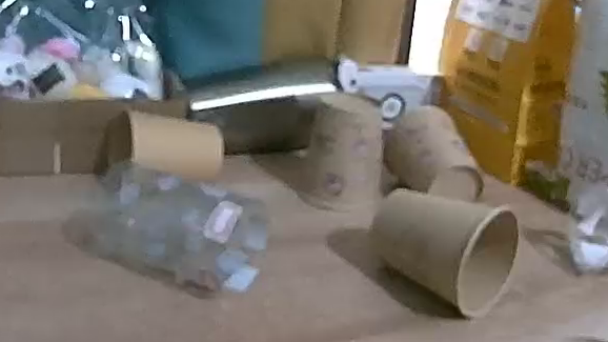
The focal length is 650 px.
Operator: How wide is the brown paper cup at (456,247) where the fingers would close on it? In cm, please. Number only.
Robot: 5.9
